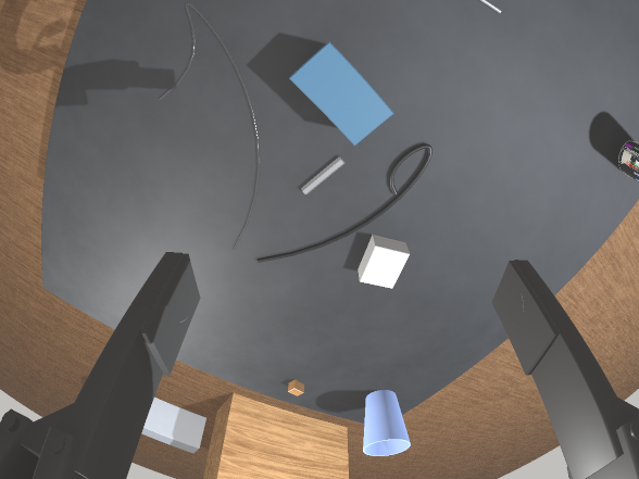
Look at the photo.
i need the depth for the block located at (x=341, y=93)
I need it in inches. Number only. 9.9
Which is nearer in depth, the point at (x=207, y=468) or the cup located at (x=384, y=425)? cup located at (x=384, y=425)
Please tell me the depth of the point at (x=55, y=47) as seen from the camera. I need it in inches. Number only. 29.6
Camera-to-point at (x=213, y=5) range? I need it in inches. Number only. 10.1
Could you estimate how far the point at (x=459, y=35) is from the camera? I need it in inches. Number only. 10.6
distance camera the point at (x=308, y=369)
I need it in inches. Number only. 21.5
